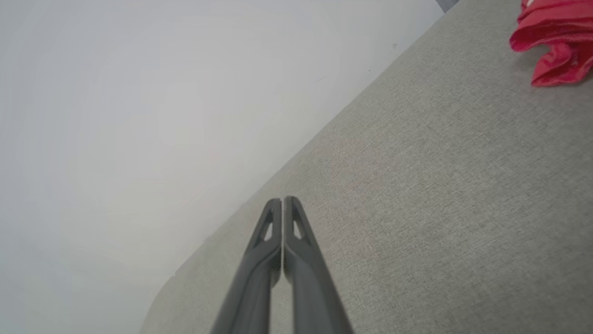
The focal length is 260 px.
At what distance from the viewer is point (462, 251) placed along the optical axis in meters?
0.178

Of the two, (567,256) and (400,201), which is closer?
(567,256)

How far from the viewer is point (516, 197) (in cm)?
17.1

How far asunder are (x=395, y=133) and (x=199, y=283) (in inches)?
16.46

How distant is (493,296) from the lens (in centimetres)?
15.5

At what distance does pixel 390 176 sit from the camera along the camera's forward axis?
0.255 m

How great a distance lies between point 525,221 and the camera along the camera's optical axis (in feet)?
0.529

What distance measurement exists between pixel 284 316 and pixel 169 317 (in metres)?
0.376

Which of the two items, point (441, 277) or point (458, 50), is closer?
point (441, 277)

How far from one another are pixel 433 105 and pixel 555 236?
6.06 inches

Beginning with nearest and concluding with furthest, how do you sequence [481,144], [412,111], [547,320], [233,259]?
[547,320]
[481,144]
[412,111]
[233,259]

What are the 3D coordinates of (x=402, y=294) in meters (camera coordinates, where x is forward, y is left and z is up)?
(0.192, -0.073, -0.089)

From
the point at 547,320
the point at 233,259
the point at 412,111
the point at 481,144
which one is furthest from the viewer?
the point at 233,259

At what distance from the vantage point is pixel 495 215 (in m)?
0.174

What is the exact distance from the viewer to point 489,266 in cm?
16.3

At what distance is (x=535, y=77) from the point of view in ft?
0.630

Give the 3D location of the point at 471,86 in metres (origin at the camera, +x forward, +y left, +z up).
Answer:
(0.244, -0.157, 0.072)

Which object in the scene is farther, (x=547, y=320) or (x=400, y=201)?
(x=400, y=201)

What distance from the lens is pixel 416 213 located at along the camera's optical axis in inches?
8.45

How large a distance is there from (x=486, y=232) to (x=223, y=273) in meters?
0.354

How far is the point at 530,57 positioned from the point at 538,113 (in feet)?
0.200

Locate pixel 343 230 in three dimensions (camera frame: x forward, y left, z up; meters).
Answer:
(0.261, -0.045, -0.061)
